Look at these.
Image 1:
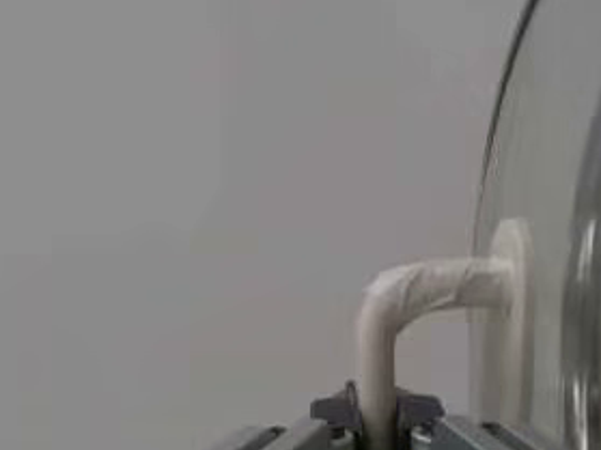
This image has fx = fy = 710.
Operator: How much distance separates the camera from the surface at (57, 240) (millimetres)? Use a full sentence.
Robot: Looking through the camera, the surface at (57, 240) is about 461 millimeters away.
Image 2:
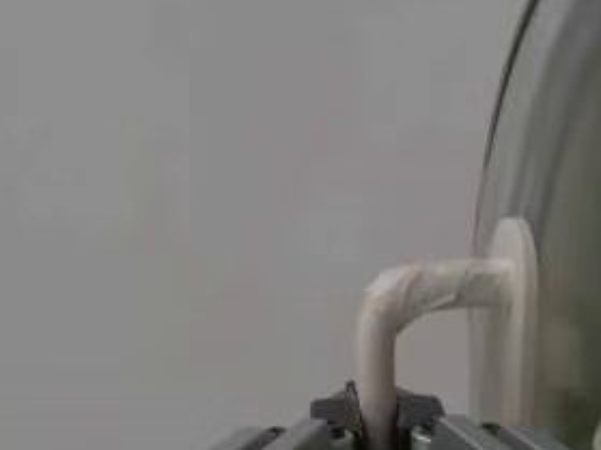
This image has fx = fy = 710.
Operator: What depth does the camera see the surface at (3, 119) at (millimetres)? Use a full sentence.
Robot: From the lens, the surface at (3, 119) is about 454 millimeters away.
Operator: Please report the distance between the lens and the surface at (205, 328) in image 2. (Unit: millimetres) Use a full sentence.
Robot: The photo places the surface at (205, 328) in image 2 at a depth of 458 millimeters.
